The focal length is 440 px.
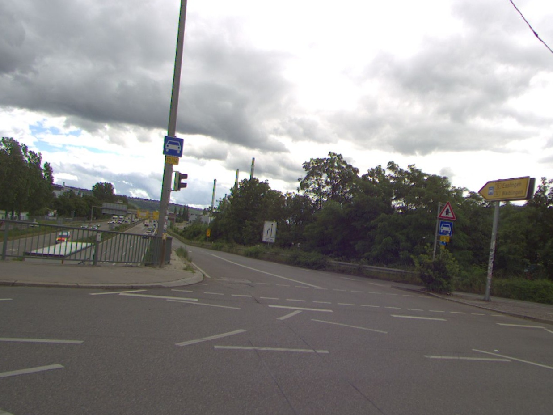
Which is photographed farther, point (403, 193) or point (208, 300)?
point (403, 193)

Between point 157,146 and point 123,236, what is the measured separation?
306 cm

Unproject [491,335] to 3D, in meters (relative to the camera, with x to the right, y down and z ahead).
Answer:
(4.50, 2.57, 8.65)

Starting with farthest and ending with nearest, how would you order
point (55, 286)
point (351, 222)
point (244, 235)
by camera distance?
1. point (244, 235)
2. point (351, 222)
3. point (55, 286)

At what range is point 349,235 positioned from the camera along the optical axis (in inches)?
1386

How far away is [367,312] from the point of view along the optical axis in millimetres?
10194

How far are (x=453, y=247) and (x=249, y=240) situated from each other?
1587 inches

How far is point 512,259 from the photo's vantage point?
24.9 meters

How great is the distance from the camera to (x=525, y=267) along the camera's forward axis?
28.0 meters

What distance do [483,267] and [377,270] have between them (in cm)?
699

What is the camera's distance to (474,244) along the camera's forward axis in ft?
93.0

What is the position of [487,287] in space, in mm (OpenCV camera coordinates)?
(11724, 4233, 23114)

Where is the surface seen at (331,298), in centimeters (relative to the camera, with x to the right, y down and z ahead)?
(158, 249, 1227)

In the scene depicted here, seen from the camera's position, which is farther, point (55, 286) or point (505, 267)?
point (505, 267)

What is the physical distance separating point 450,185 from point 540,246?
7.17 metres

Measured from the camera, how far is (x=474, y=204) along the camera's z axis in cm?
3493

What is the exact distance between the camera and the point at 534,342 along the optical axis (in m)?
8.14

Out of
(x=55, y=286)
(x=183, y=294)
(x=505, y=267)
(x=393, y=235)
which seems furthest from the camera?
(x=393, y=235)

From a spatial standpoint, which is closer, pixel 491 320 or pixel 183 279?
pixel 491 320

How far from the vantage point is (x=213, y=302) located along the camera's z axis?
374 inches

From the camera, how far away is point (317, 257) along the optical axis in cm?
3218

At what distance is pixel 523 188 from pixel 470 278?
31.8 feet

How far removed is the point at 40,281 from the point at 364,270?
2172 cm
